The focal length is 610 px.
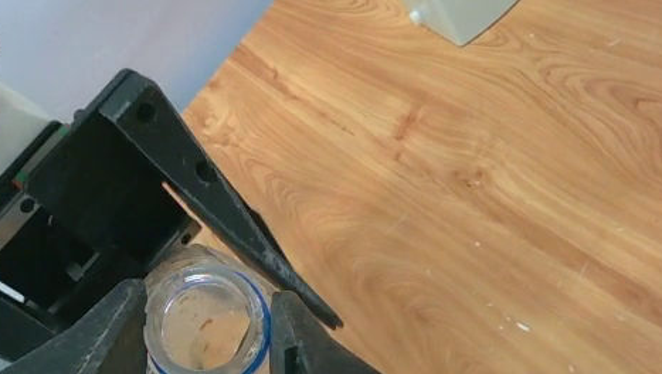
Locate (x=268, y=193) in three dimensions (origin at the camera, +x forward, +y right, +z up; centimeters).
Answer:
(60.3, -6.3, -0.7)

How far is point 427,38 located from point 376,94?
67 mm

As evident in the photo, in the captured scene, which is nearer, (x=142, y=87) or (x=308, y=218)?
(x=142, y=87)

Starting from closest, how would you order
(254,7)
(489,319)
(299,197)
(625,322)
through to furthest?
1. (625,322)
2. (489,319)
3. (299,197)
4. (254,7)

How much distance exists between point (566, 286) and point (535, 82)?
0.169 meters

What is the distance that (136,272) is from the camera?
0.812 feet

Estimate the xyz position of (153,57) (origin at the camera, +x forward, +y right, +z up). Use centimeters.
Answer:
(75.2, -22.4, 16.4)

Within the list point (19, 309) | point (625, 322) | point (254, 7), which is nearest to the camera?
point (19, 309)

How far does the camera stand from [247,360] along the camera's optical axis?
14.3cm

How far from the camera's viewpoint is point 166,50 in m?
0.756

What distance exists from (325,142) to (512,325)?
10.20 inches

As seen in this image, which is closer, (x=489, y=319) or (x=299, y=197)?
(x=489, y=319)

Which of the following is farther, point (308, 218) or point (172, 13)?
point (172, 13)

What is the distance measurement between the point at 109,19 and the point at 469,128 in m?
0.447

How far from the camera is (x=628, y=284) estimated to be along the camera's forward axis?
0.385 m

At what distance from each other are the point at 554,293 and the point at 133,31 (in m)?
0.559

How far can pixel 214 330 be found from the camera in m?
0.146

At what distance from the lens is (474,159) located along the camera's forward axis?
491 millimetres

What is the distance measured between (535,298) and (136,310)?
33.6cm

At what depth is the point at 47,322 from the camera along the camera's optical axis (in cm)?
21.4

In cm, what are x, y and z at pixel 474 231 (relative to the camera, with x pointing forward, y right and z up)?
(45.8, 10.1, -3.3)

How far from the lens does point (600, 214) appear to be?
16.38 inches

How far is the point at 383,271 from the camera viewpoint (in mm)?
483
